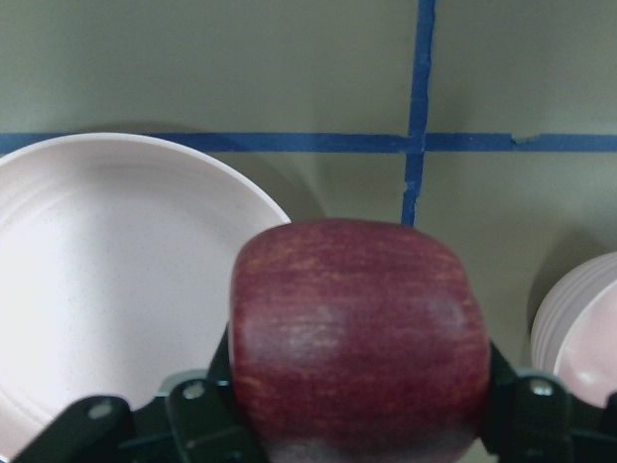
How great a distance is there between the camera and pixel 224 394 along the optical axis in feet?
0.372

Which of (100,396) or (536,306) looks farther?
(536,306)

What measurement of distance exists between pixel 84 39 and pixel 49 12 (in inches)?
0.72

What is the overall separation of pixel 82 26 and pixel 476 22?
0.192 meters

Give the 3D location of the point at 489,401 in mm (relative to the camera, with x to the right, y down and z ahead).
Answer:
(46, 43, 117)

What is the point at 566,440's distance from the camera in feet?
0.273

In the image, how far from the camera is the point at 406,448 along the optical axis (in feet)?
0.352

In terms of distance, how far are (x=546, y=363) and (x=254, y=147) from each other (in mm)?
202

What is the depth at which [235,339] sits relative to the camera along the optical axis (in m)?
0.114

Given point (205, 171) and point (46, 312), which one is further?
point (46, 312)

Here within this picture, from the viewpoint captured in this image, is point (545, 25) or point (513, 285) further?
point (513, 285)

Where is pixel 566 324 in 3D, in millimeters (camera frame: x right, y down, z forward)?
(138, 50, 244)

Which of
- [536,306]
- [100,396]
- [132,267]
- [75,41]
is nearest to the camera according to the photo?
[100,396]

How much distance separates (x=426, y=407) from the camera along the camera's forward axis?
0.348ft

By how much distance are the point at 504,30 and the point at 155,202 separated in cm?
20.0

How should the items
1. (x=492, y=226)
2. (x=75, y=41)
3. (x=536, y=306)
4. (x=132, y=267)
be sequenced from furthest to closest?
(x=536, y=306), (x=492, y=226), (x=132, y=267), (x=75, y=41)

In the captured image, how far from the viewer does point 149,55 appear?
0.224 metres

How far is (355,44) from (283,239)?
14.6cm

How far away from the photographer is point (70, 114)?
0.228m

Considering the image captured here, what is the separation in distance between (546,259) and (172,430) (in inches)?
9.96

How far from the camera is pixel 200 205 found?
238 mm

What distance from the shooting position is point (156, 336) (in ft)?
0.856

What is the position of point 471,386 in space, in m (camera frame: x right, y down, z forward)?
(0.039, 0.037, 0.111)
